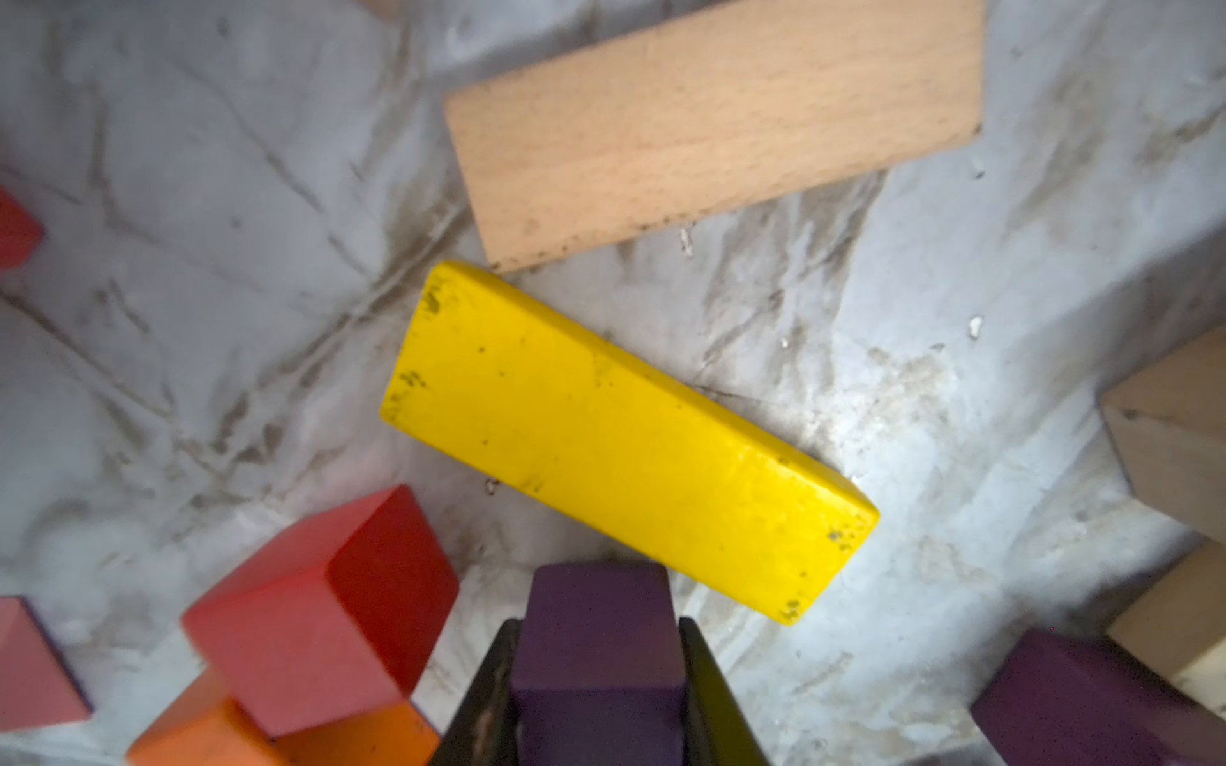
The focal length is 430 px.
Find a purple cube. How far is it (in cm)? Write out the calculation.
Location: (564, 676)
Edge pixels: (513, 664), (684, 664)
Span in the image = 684 - 513 = 171 px
True span: about 2.9 cm
Depth = focal length * true span / span in the image = 430 * 2.9 / 171 = 7.3 cm
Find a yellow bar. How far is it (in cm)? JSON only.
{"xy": [517, 392], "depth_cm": 7.0}
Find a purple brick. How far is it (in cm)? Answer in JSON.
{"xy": [1074, 706], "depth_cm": 9.1}
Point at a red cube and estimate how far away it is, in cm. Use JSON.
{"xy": [317, 629], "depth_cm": 7.2}
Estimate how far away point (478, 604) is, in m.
0.101
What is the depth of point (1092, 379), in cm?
8.2
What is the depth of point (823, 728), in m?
0.110
